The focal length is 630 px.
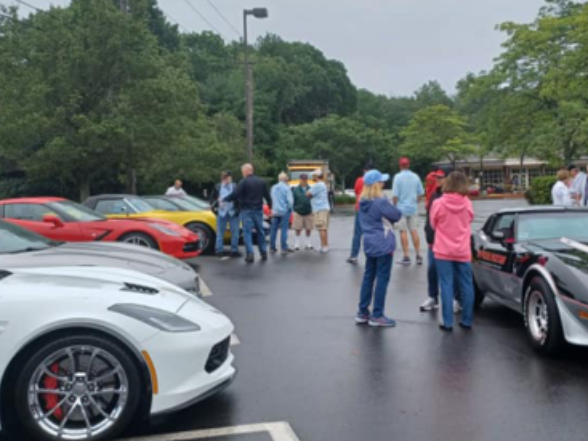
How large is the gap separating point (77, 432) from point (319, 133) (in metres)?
50.5

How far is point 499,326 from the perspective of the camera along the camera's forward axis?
22.1 feet

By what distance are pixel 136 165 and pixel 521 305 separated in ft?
64.0

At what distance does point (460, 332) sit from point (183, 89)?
18.3 m

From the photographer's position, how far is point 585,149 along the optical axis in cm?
3164

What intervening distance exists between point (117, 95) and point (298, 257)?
11871 millimetres

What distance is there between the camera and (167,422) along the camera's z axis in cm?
435

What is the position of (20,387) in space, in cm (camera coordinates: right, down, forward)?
(-155, 95, 386)

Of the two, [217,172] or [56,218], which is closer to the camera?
[56,218]

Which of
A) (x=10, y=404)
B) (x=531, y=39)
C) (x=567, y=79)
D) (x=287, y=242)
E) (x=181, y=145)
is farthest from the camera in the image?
(x=531, y=39)

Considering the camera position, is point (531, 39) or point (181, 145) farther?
point (531, 39)

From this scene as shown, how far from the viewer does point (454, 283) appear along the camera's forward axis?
6871 mm

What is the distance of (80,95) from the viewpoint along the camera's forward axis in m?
21.3

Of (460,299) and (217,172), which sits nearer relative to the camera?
(460,299)

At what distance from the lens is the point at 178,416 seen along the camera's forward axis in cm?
448

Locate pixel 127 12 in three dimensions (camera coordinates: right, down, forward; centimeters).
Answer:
(-563, -713, 2198)

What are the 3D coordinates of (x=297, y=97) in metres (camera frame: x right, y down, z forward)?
(0.45, -14.45, 73.52)

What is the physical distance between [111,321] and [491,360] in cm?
326

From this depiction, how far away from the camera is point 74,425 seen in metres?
4.03

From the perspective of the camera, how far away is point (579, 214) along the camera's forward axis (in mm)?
6765

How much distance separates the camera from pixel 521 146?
115ft

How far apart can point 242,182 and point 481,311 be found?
597 cm

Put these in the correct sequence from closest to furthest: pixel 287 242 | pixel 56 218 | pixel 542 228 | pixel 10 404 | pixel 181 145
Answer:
pixel 10 404, pixel 542 228, pixel 56 218, pixel 287 242, pixel 181 145
